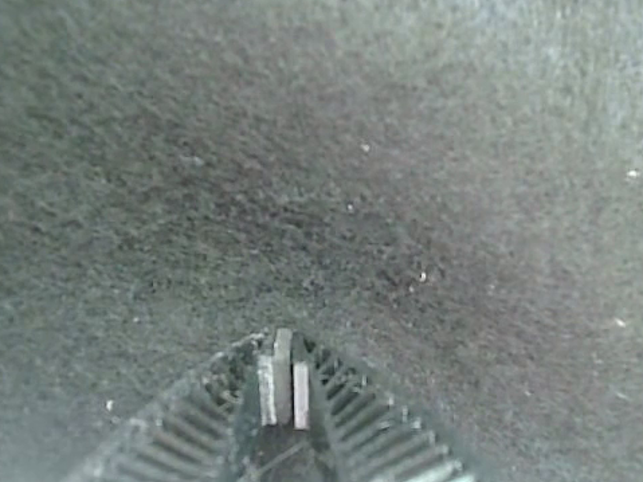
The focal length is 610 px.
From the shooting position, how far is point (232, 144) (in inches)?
5.19

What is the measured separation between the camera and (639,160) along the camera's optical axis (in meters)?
0.132

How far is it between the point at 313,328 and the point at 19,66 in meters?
0.086

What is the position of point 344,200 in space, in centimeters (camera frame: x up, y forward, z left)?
(0.9, 13.6, -0.5)

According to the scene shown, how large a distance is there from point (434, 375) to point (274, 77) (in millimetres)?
80

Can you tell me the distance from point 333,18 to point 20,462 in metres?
0.131

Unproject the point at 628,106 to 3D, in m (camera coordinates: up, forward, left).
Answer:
(0.028, 0.128, -0.064)

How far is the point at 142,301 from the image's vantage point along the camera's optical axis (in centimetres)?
14.4

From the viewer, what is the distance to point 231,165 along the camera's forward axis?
0.439 feet

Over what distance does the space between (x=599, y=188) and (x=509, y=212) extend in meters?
0.020

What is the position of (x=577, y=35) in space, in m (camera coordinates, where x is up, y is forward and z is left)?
(0.041, 0.123, -0.051)

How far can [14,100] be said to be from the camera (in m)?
0.129

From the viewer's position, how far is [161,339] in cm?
14.5

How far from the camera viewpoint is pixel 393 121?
0.129 m

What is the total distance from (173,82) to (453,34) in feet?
0.191

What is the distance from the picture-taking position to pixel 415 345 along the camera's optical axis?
5.79 inches

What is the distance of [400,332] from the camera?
0.146 meters
